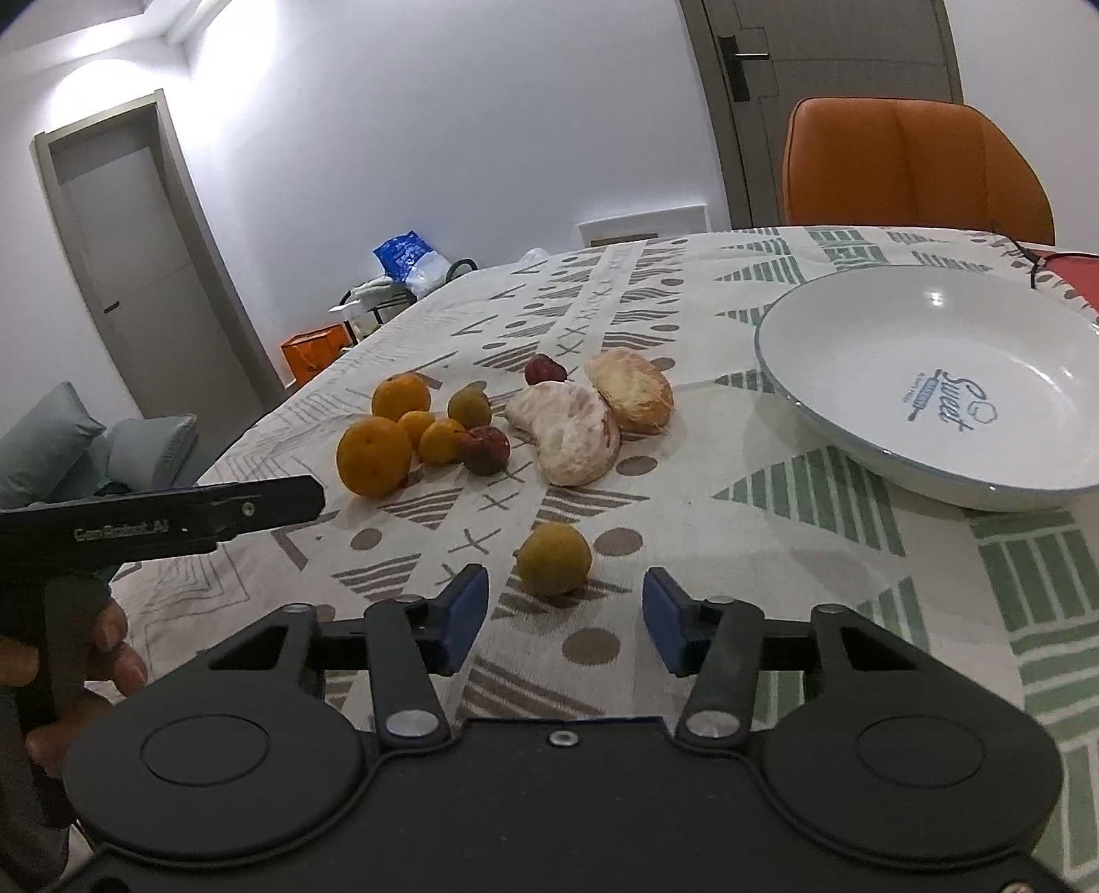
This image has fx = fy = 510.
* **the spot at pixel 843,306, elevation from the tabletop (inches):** 0.9
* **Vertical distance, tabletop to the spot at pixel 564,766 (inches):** 3.3
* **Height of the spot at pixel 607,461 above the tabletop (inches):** 0.0
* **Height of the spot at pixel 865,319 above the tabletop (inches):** 0.6
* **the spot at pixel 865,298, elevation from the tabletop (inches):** 1.0
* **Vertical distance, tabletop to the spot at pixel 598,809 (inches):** 3.4
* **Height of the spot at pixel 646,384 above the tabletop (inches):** 0.7
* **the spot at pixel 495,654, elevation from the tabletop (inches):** 0.0
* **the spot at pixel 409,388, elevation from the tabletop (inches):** 0.8
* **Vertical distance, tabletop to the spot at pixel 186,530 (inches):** 3.0
